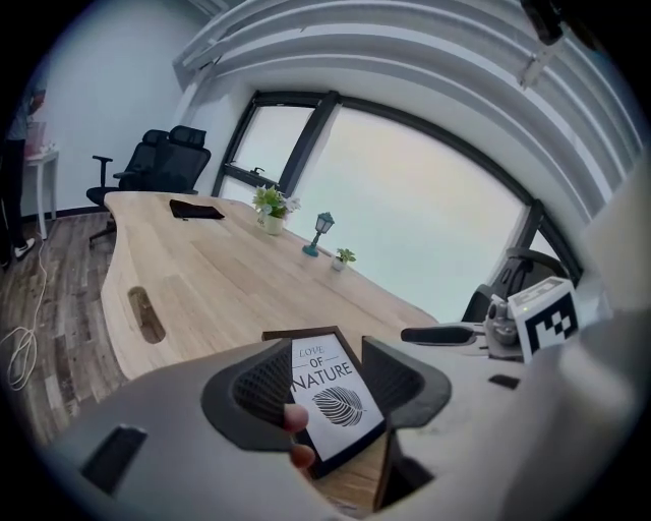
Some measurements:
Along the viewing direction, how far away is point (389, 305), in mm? Looks like 542 mm.
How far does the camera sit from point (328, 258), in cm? About 68.9 cm from the camera.
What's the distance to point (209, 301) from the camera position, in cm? It's about 22.0 cm away.
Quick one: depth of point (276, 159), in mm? About 1124 mm.
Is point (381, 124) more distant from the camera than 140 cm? No.
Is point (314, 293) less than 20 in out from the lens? Yes.
